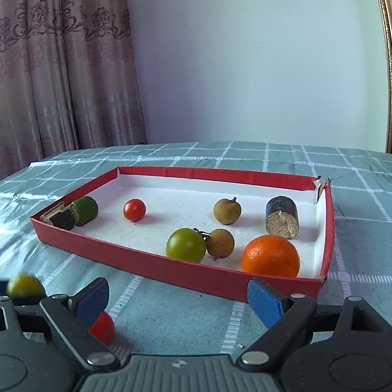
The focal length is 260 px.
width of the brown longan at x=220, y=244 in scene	2.6 centimetres
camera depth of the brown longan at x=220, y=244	22.7 centimetres
